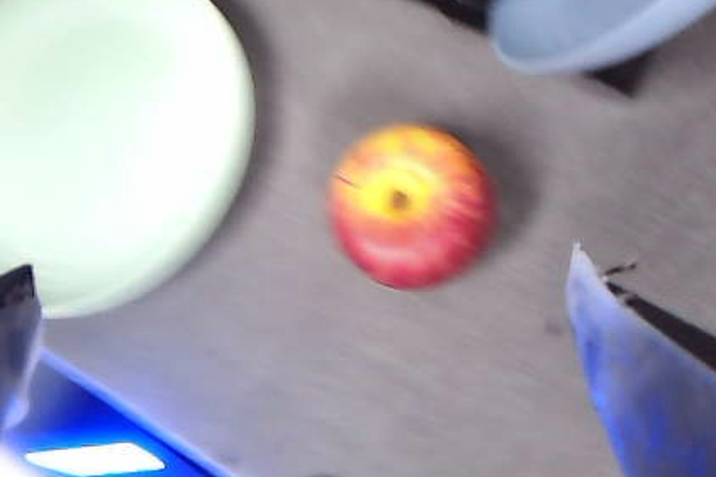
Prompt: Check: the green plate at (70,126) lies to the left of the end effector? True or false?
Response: True

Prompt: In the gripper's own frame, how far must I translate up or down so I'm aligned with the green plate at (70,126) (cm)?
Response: Down 7.4 centimetres

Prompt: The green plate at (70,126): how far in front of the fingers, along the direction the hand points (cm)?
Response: 28.3 centimetres

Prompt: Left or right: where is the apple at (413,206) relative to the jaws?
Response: Right

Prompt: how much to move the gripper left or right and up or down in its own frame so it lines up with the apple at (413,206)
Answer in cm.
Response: Right 4.3 centimetres, then down 7.1 centimetres

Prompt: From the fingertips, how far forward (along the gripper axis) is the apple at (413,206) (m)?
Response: 0.176 metres

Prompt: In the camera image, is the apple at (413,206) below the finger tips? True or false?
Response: False

